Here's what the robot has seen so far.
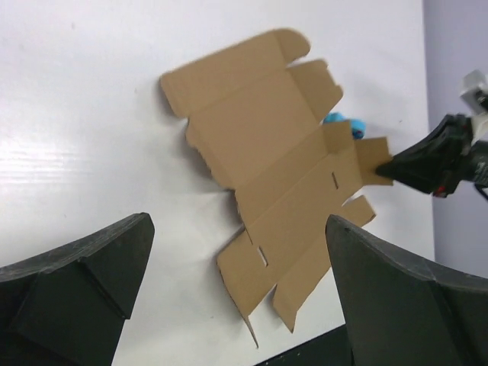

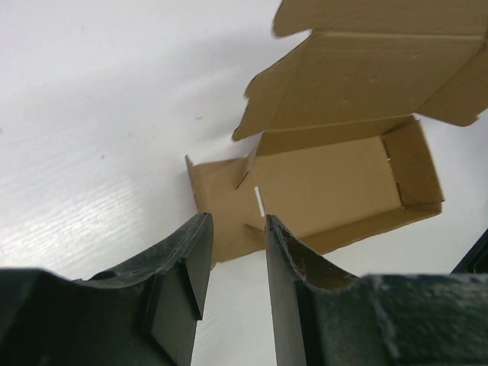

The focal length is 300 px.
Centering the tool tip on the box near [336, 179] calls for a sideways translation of 10.0 cm to the right.
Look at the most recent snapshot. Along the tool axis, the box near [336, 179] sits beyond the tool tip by 13.2 cm.
